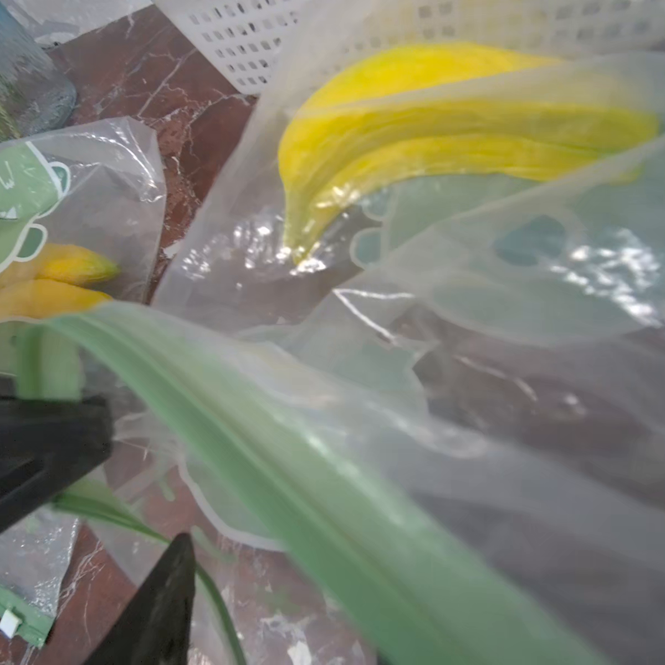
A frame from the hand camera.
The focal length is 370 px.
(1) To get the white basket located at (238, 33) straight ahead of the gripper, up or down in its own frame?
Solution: You'd move up.
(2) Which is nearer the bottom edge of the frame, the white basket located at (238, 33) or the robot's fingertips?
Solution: The robot's fingertips are closer to the bottom edge than the white basket located at (238, 33).
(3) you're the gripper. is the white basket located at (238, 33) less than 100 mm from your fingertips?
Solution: Nope
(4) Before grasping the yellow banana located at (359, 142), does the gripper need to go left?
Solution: Nope
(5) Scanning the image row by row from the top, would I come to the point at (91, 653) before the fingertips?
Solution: Nope.
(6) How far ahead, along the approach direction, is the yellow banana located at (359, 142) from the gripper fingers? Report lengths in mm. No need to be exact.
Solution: Around 140 mm forward.
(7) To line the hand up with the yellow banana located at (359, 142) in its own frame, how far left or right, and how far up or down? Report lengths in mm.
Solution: Move 37 mm right and 85 mm up.
